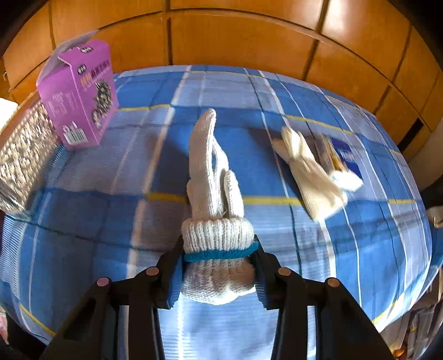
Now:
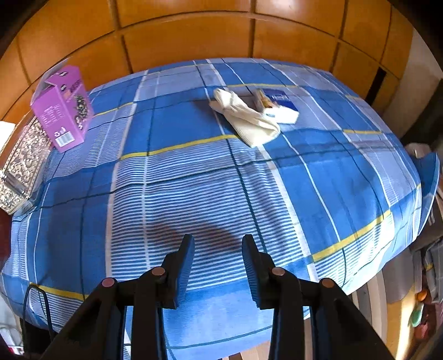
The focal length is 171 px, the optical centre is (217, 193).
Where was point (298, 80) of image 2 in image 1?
[353, 124]
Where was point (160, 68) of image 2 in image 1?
[206, 68]
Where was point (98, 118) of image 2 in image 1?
[122, 116]
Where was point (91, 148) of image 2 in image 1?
[107, 160]
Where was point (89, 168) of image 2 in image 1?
[102, 194]
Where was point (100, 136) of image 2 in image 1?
[121, 145]
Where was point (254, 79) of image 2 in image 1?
[313, 114]
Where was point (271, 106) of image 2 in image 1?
[341, 168]
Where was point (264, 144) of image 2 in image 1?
[325, 220]
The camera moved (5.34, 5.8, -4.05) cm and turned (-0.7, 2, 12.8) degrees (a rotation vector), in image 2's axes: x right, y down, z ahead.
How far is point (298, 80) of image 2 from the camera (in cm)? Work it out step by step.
In image 1: (353, 124)
Lens distortion: too large to triangulate
Estimated depth ≈ 31.8 cm
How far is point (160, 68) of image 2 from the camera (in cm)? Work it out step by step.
In image 1: (206, 68)
Lens distortion: too large to triangulate
Estimated depth ≈ 35.5 cm
